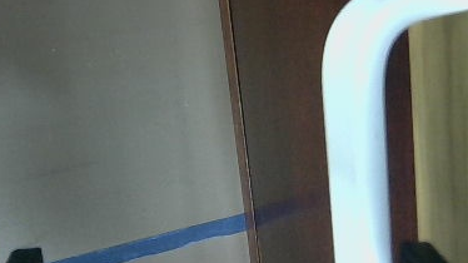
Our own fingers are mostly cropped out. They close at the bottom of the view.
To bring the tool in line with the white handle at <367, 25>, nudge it right.
